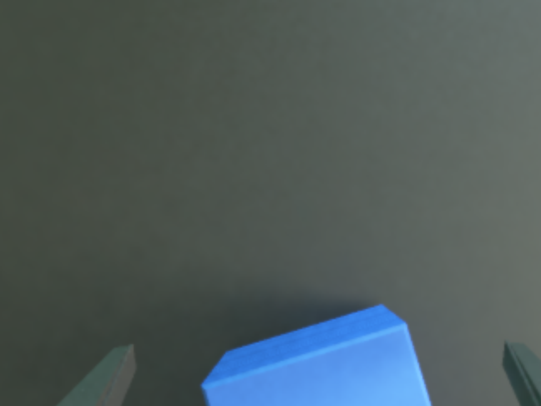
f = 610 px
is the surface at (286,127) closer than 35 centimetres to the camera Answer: Yes
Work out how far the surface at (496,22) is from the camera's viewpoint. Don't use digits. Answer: Twenty-four centimetres
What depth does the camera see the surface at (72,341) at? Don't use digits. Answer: Twenty-four centimetres
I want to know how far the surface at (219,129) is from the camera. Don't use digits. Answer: Twenty-four centimetres
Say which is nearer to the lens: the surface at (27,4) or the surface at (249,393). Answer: The surface at (249,393)
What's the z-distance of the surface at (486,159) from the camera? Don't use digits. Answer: Twenty-three centimetres
